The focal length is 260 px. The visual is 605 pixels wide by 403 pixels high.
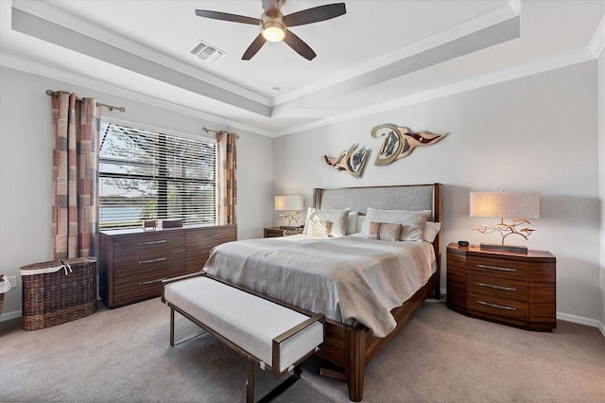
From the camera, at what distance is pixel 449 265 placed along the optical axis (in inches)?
115

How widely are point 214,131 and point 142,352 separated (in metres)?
3.45

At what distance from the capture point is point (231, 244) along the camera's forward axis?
2797mm

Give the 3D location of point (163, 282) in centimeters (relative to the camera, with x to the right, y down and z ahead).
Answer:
(-127, 74, 235)

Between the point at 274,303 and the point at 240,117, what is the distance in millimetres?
3548

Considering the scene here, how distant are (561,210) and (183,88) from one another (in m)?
4.59

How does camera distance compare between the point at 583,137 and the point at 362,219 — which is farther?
the point at 362,219

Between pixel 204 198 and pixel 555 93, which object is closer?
pixel 555 93

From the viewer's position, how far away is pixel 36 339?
2.30 m

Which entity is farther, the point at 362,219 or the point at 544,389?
the point at 362,219

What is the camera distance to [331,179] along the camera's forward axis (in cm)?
461

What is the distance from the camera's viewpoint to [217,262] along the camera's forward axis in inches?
106

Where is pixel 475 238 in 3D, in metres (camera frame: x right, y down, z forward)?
(2.12, 0.46, 3.16)

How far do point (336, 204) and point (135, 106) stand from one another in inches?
130

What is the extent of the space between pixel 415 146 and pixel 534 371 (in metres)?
2.66

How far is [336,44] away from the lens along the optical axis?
2867mm

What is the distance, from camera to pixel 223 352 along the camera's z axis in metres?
2.10

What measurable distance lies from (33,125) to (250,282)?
3.00 meters

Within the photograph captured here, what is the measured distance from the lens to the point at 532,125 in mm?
2844

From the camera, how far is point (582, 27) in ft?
7.34

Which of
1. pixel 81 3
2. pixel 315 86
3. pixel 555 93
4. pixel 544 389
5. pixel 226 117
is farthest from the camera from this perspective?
pixel 226 117

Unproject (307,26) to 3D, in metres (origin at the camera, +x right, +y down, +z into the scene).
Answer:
(0.05, -1.75, 2.58)

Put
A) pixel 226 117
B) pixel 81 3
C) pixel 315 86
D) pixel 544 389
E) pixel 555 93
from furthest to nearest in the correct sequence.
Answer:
pixel 226 117 > pixel 315 86 > pixel 555 93 > pixel 81 3 > pixel 544 389
